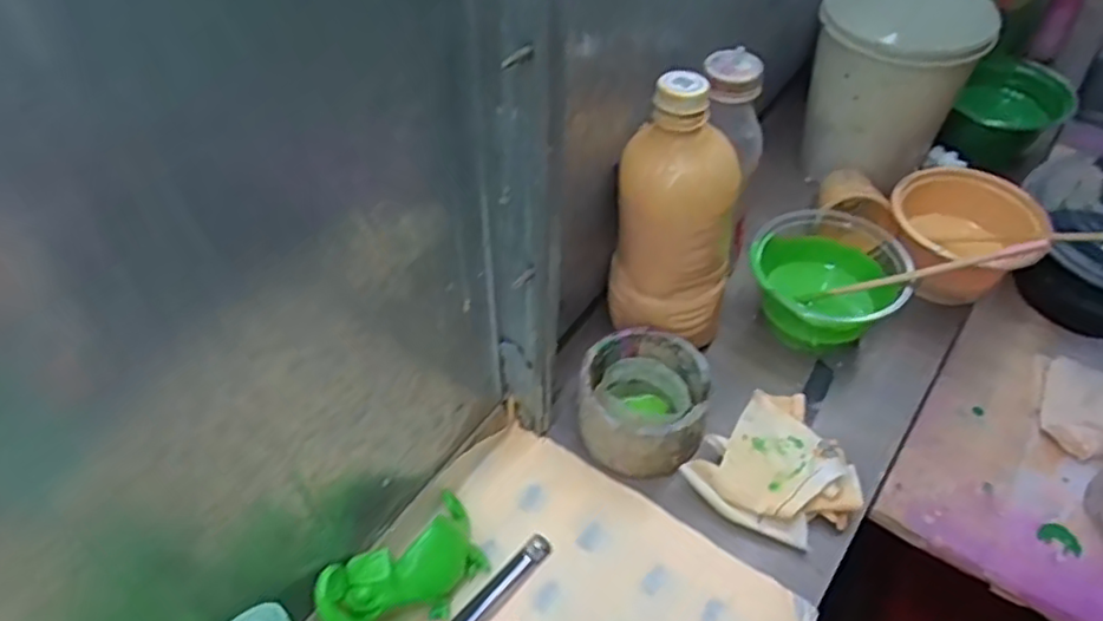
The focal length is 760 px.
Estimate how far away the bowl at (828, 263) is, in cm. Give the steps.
Endpoints: (750, 270), (914, 270)
Real size: about 12.8 cm
Size in the image = 914 - 750 = 164 px
Distance = focal length * real size / size in the image = 760 * 12.8 / 164 = 59.3 cm
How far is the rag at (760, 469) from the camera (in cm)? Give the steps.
Endpoints: (741, 413), (847, 527)
Real size: about 10.5 cm
Size in the image = sqrt((847 - 741)^2 + (527 - 413)^2) = 156 px
Distance = focal length * real size / size in the image = 760 * 10.5 / 156 = 51.2 cm
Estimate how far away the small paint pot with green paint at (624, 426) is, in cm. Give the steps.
Endpoints: (642, 327), (642, 478)
Real size: about 10.5 cm
Size in the image = 478 - 327 = 151 px
Distance = focal length * real size / size in the image = 760 * 10.5 / 151 = 52.8 cm
